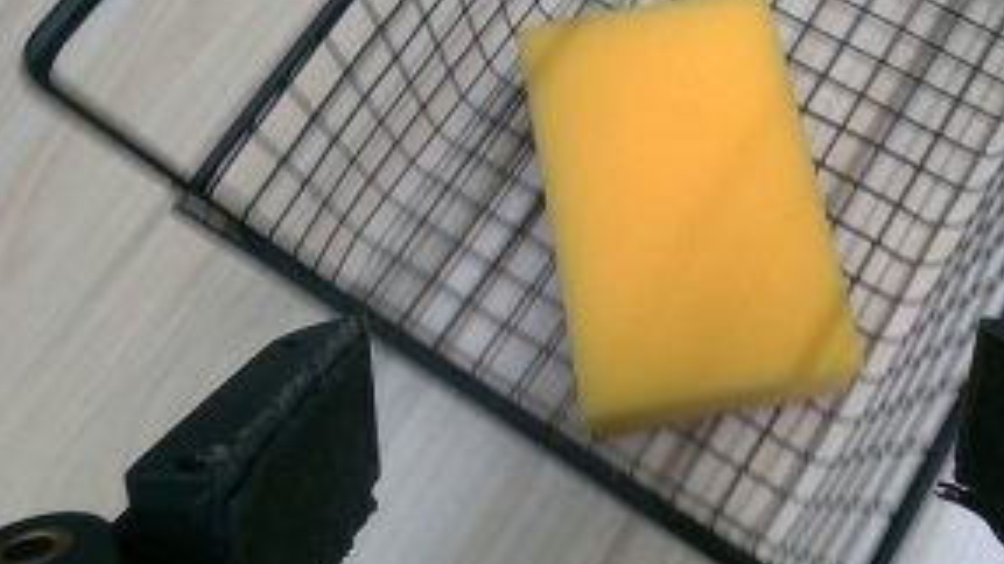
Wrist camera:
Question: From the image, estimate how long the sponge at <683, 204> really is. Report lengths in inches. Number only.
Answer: 4.2

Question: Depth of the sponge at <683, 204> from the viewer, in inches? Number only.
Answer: 7.3

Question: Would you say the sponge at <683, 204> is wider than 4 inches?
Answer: No

